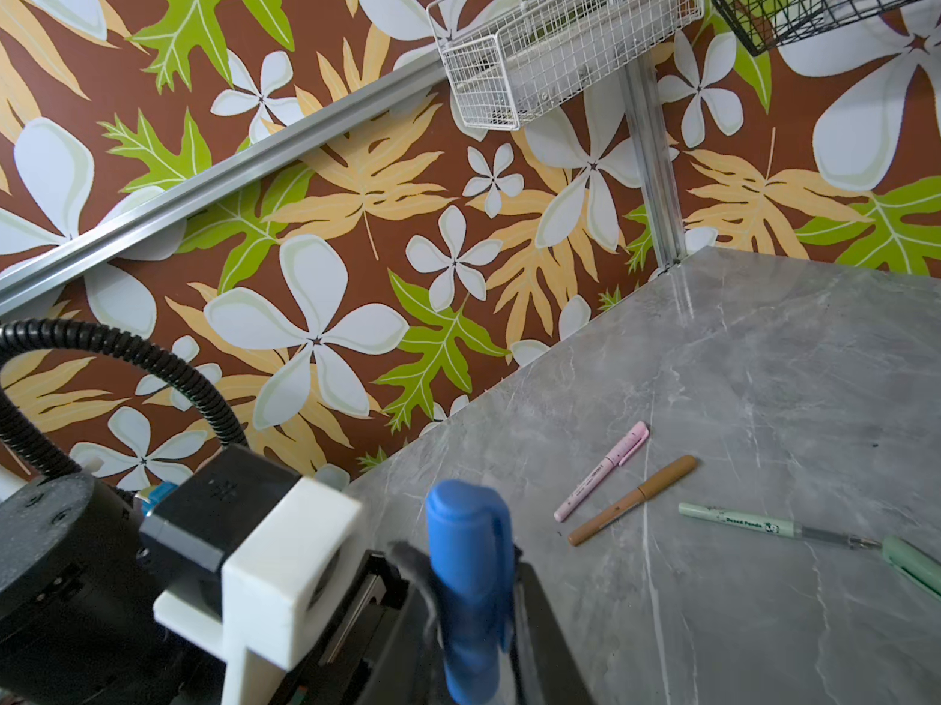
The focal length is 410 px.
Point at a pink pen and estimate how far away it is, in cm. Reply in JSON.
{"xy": [603, 470], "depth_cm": 41.9}
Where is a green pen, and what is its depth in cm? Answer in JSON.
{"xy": [738, 521], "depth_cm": 32.5}
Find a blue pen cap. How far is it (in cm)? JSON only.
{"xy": [466, 561], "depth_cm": 7.7}
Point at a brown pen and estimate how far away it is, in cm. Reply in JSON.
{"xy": [635, 498], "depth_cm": 37.8}
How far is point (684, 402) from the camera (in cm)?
44.9
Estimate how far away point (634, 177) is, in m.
0.689
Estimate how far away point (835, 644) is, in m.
0.251
